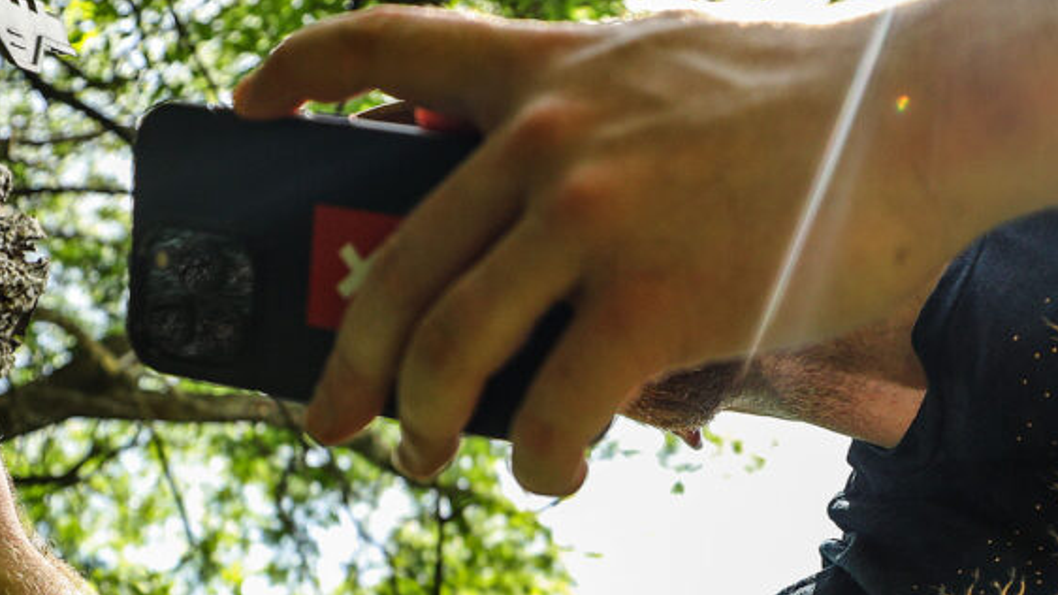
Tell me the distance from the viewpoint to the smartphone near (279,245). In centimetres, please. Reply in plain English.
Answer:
Looks like 43.2 cm.
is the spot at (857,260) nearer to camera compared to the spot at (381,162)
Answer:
Yes.
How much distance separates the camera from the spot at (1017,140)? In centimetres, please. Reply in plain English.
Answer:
About 34.5 cm.
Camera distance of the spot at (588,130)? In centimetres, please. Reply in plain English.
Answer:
Maybe 33.2 cm.
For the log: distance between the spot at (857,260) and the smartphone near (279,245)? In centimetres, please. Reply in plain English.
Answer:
Close to 16.8 cm.
